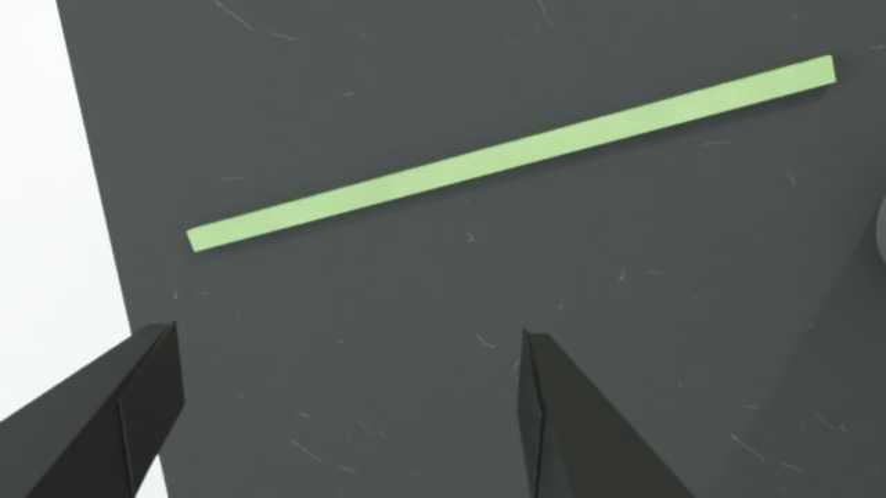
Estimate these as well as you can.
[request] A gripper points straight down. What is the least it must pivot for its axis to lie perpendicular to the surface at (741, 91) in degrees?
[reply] 0
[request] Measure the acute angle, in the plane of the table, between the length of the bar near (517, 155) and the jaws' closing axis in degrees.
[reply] 18
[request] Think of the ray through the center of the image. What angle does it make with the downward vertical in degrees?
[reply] 19
